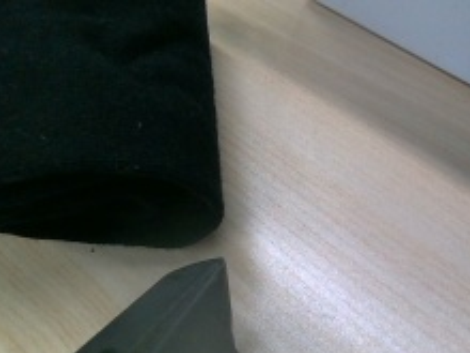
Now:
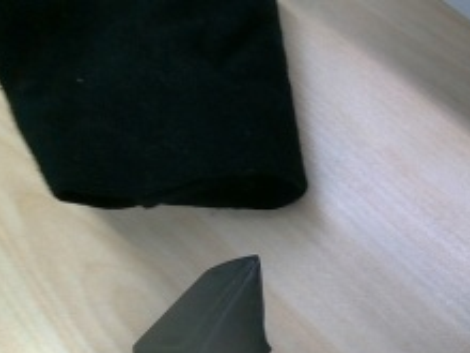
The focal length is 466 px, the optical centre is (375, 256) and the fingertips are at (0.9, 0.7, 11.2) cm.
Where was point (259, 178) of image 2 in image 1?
[154, 191]
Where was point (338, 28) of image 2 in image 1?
[278, 68]
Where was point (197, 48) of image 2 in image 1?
[92, 41]
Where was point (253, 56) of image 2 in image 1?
[165, 61]
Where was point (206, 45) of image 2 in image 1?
[104, 41]
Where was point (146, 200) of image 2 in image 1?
out of view
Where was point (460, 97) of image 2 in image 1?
[417, 131]
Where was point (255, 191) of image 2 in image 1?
[153, 221]
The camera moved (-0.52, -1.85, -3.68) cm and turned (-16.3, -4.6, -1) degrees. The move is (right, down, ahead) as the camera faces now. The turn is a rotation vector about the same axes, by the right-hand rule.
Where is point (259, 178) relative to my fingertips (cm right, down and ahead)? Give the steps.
Match in image 1: (154, 191)
Lens distortion: small
Corrected for the turn = (154, 191) rotated by (16.3, 4.6, 1) degrees = (184, 47)
Disparity in y = 47 - 178 = -131 px
Pixels from centre = 47 - 256 = -209 px
Depth = (focal length * move down - pixels from centre * move ahead) / disparity = (466 * (-1.85) - (-209) * (-3.68)) / (-131) = (-862.1 - 769.12) / (-131) = -1631.22 / (-131) = 12.5 cm
Right of the camera = (x - centre x) * depth / focal length = (259 - 375) * 12.5 / 466 = -3.1 cm
Down from the camera = (y - centre y) * depth / focal length = (178 - 256) * 12.5 / 466 = -2.1 cm
Offset = (right, down, depth) - fingertips = (-3.1, -2.1, 12.5) - (0.9, 0.7, 11.2) = (-4.0, -2.8, 1.3) cm
Between the fingers? no
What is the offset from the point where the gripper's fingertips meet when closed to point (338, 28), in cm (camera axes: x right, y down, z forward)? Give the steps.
Match in image 1: (278, 68)
Lens distortion: small
Corrected for the turn = (278, 68) rotated by (16.3, 4.6, 1) degrees = (308, -109)
Disparity in y = -109 - 28 = -137 px
Pixels from centre = -109 - 256 = -365 px
Depth = (focal length * move down - pixels from centre * move ahead) / disparity = (466 * (-1.85) - (-365) * (-3.68)) / (-137) = (-862.1 - 1343.2) / (-137) = -2205.3 / (-137) = 16.1 cm
Right of the camera = (x - centre x) * depth / focal length = (338 - 375) * 16.1 / 466 = -1.3 cm
Down from the camera = (y - centre y) * depth / focal length = (28 - 256) * 16.1 / 466 = -7.9 cm
Offset = (right, down, depth) - fingertips = (-1.3, -7.9, 16.1) - (0.9, 0.7, 11.2) = (-2.2, -8.6, 4.9) cm
Between the fingers? no
